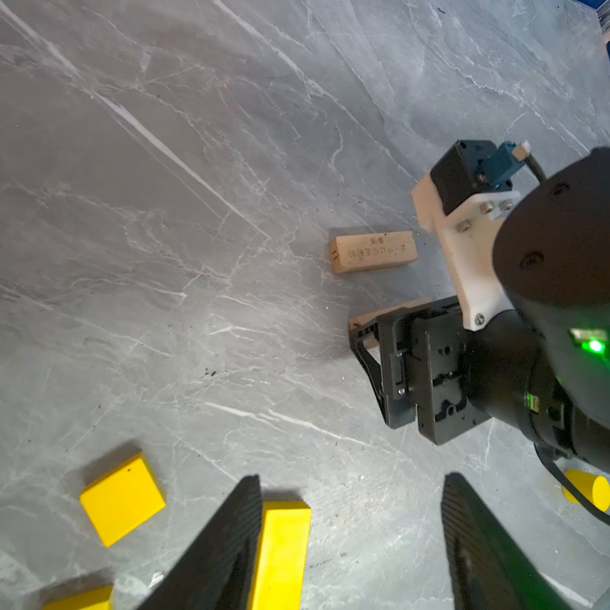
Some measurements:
Input: In gripper coordinates, how is the yellow cube at pixel (123, 498) offset from the fingertips? (in centimeters) Digits only. Use signs: + is left and down and forward.
Output: 12.1, 8.3, 5.8
Input: In camera terms, does the TCP go up or down to point at the yellow bar at pixel (282, 551)?
Output: down
Input: What lateral offset do the fingertips have to make up to be aligned with the yellow bar at pixel (282, 551)? (in centimeters) Digits only. Positive means left.
Output: 4.2
